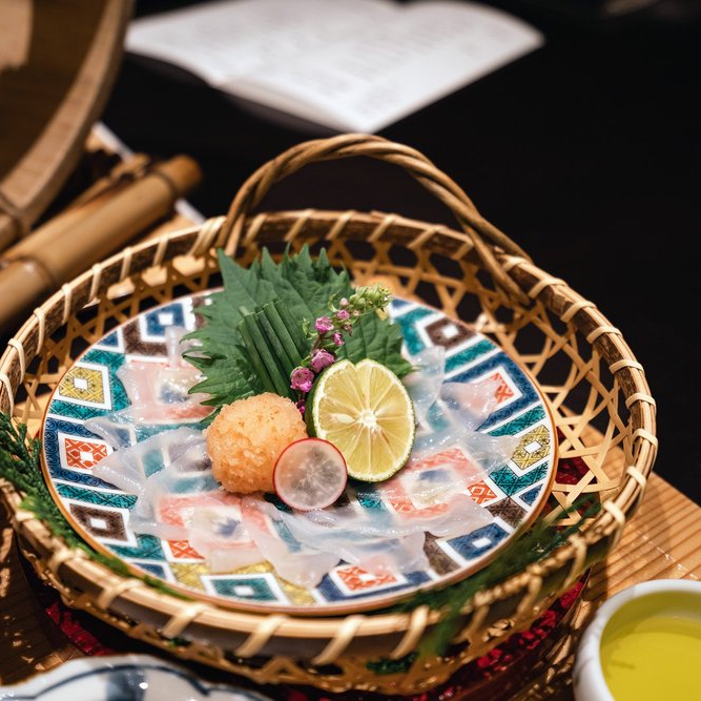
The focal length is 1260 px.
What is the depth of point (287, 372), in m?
0.50
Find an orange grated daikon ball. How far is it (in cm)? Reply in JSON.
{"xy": [252, 440], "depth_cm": 46.3}
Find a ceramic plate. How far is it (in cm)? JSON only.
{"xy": [261, 582], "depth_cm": 43.0}
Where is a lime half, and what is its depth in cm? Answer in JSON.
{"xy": [364, 417], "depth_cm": 48.3}
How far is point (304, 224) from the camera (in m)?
0.56
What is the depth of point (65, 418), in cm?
49.0
